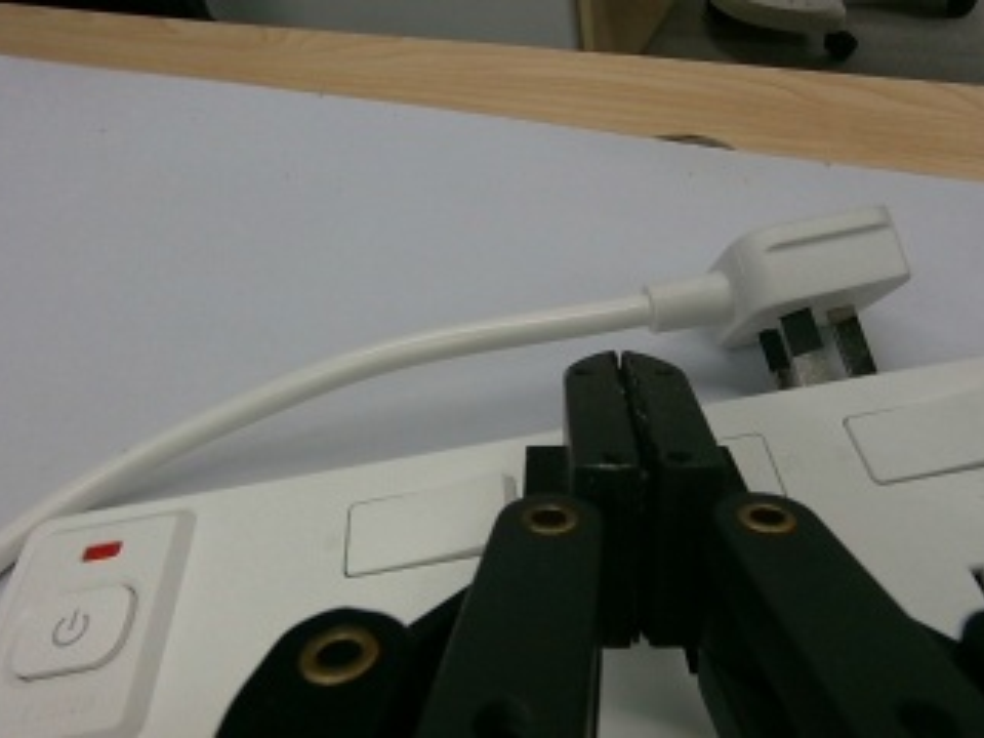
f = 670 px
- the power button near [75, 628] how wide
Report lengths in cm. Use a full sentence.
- The power button near [75, 628] is approximately 1.9 centimeters in width.
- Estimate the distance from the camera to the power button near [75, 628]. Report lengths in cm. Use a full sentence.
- In camera coordinates, the power button near [75, 628] has a depth of 10.6 centimeters.
